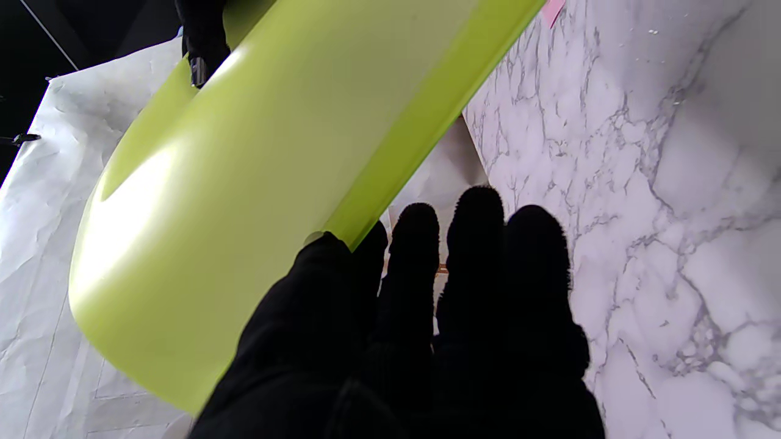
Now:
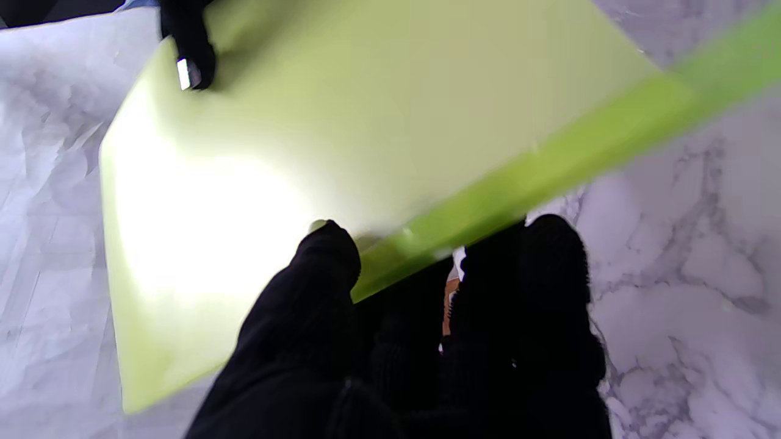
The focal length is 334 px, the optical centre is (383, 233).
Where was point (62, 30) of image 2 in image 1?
[127, 62]
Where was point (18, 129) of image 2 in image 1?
[99, 153]
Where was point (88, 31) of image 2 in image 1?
[149, 60]
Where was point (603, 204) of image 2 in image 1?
[689, 143]
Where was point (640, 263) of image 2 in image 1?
[743, 200]
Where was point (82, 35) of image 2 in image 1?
[144, 64]
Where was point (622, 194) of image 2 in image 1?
[712, 126]
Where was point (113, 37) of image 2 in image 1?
[170, 62]
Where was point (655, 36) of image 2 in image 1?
out of view
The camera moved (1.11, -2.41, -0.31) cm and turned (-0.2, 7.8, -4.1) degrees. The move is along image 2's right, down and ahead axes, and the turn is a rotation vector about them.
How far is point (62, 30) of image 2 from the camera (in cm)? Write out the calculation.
Match in image 1: (127, 62)
Lens distortion: too large to triangulate
Depth by eye ≈ 79.9 cm
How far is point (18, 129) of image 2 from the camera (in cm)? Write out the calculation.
Match in image 1: (99, 153)
Lens distortion: too large to triangulate
Depth by eye ≈ 68.9 cm
